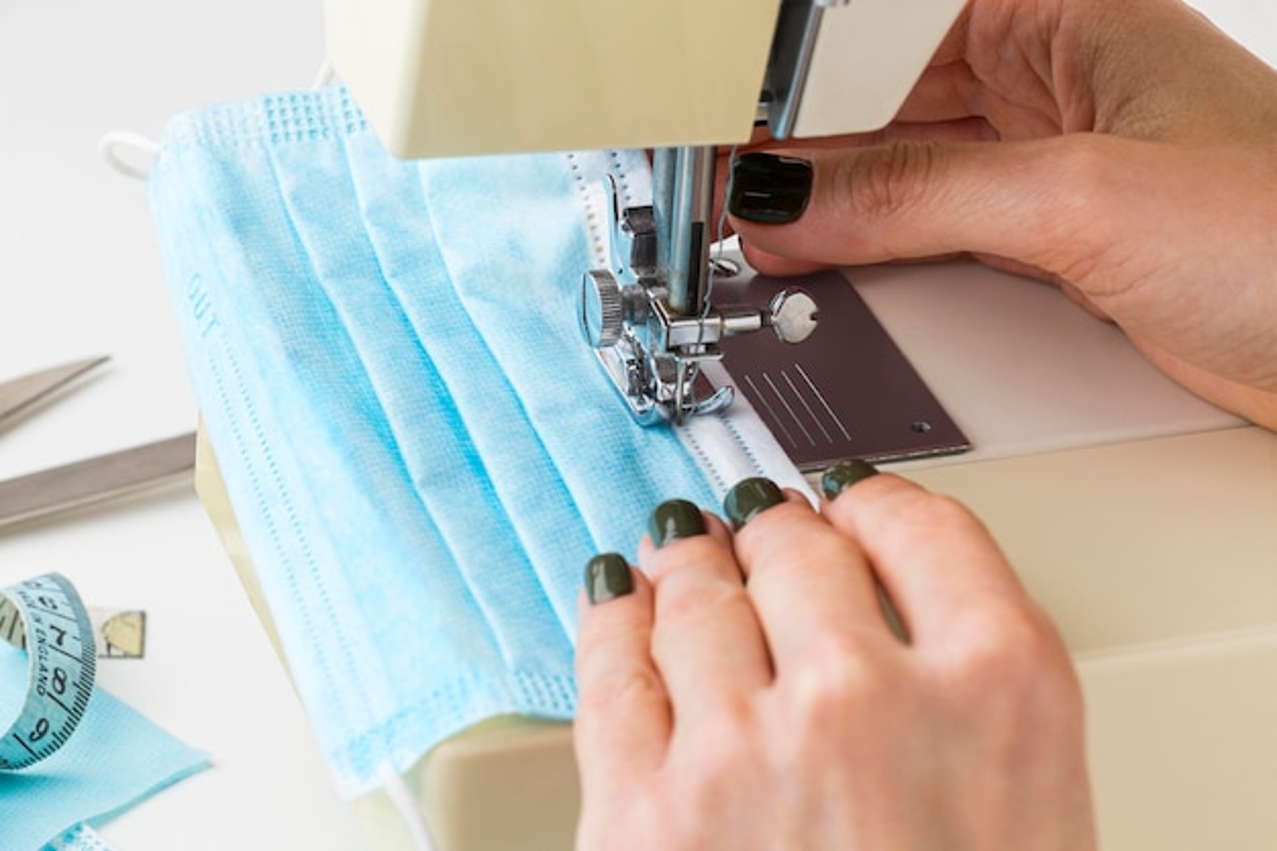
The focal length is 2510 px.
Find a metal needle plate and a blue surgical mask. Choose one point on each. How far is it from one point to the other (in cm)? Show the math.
Metal needle plate: at (833, 380), depth ≈ 62.2 cm
Blue surgical mask: at (415, 413), depth ≈ 56.8 cm
Difference in the image plane ≈ 9.9 cm
Depth difference = 62.2 - 56.8 = 5.4 cm
Total distance = sqrt(difference in the image plane^2 + depth difference^2) = sqrt(9.9^2 + 5.4^2) = 11.3 cm
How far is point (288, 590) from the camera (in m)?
0.538
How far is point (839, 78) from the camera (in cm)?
53.0
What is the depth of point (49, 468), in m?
0.697
